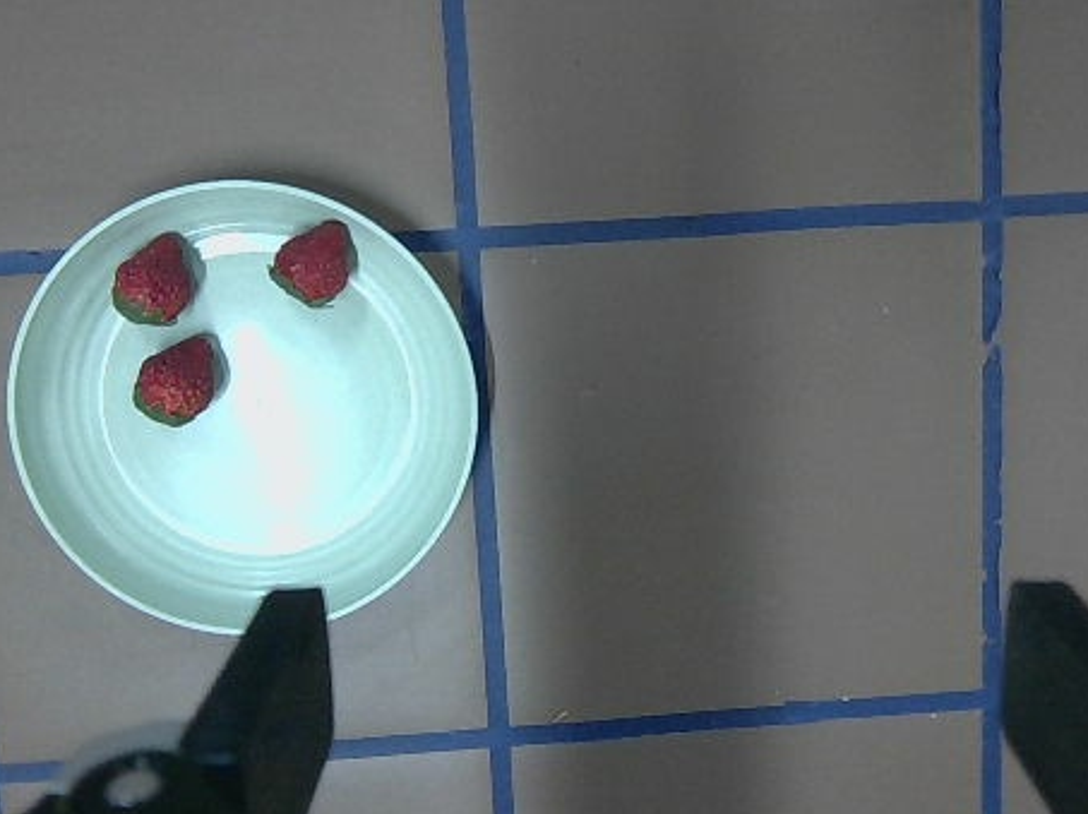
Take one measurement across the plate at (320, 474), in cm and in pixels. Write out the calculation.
Real size ≈ 19.5 cm
Opposite edges: (13, 441), (471, 367)
Size in the image = sqrt((471 - 13)^2 + (441 - 367)^2) = 464 px
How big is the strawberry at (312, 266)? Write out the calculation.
Real size ≈ 3.5 cm
Opposite edges: (289, 290), (348, 231)
Size in the image = sqrt((348 - 289)^2 + (290 - 231)^2) = 83 px
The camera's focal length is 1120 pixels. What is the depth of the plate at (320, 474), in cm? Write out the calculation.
Distance from the camera = focal length * real size / size in the image = 1120 * 19.5 / 464 = 47.1 cm
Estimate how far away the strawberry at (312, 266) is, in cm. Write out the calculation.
Distance from the camera = focal length * real size / size in the image = 1120 * 3.5 / 83 = 47.2 cm
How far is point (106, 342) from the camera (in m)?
0.48
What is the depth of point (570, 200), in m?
0.49
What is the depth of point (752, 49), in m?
0.49
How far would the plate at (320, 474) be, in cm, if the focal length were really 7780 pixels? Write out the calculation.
Distance from the camera = focal length * real size / size in the image = 7780 * 19.5 / 464 = 327.0 cm
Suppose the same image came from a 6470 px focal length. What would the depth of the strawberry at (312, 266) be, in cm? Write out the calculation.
Distance from the camera = focal length * real size / size in the image = 6470 * 3.5 / 83 = 272.8 cm
